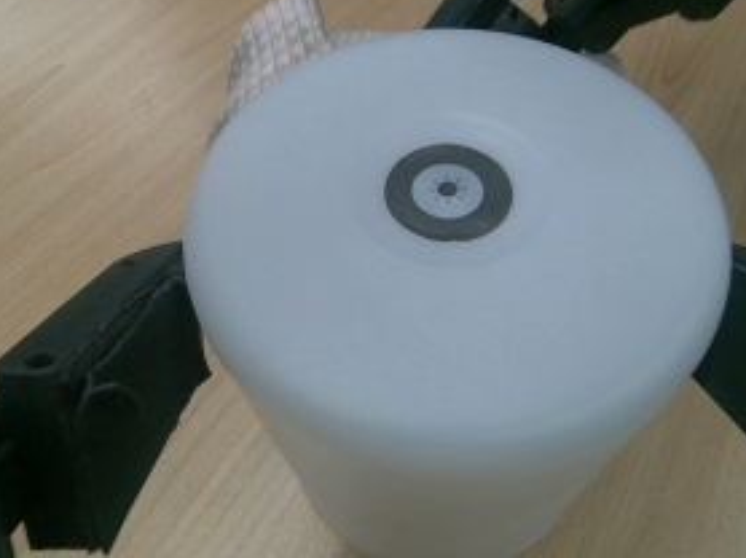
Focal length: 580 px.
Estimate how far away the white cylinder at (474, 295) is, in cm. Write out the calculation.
Actual size ≈ 6.6 cm
Edges: (270, 91), (621, 442)
Size in the image = √((621 − 270)² + (442 − 91)²) = 496 px
Distance = focal length × actual size ÷ size in the image = 580 × 6.6 ÷ 496 = 7.7 cm
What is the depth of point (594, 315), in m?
0.065
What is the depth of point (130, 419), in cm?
7.5
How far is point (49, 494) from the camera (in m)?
0.068
